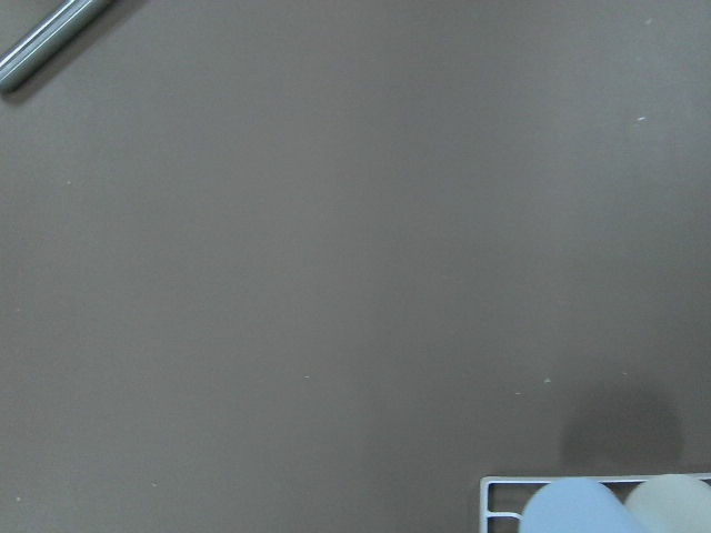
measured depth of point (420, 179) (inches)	18.8
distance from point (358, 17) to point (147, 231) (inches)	11.2
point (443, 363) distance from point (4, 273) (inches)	15.4
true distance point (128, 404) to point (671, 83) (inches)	21.2
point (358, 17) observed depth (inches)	19.7
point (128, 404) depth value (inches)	17.3
